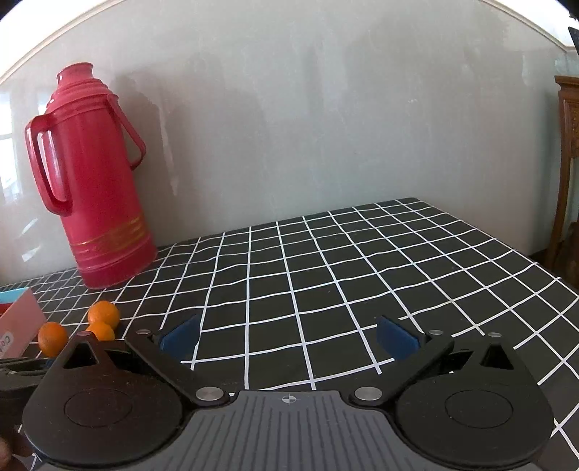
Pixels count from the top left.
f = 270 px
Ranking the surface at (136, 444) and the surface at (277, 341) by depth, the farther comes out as the surface at (277, 341).
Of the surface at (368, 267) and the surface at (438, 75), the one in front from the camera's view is the surface at (368, 267).
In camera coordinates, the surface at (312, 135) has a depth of 0.434 meters.
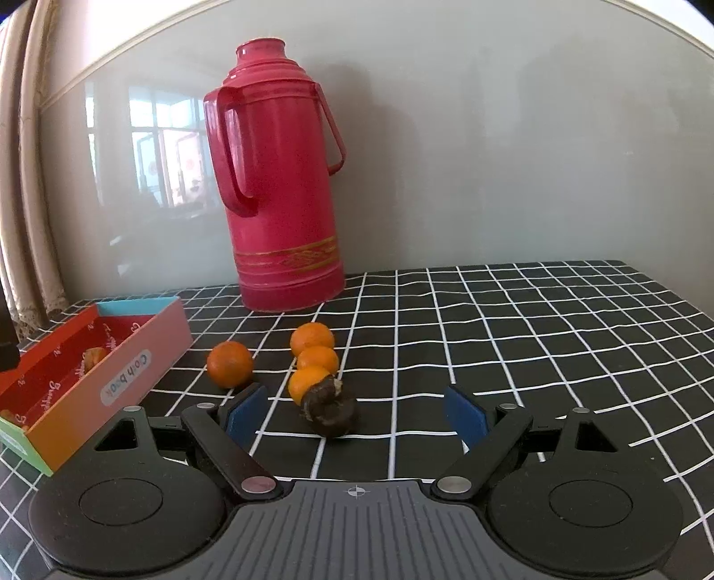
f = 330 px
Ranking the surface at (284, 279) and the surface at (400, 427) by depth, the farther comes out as the surface at (284, 279).
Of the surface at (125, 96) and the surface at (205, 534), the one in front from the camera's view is the surface at (205, 534).
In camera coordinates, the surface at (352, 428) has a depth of 0.206 meters.
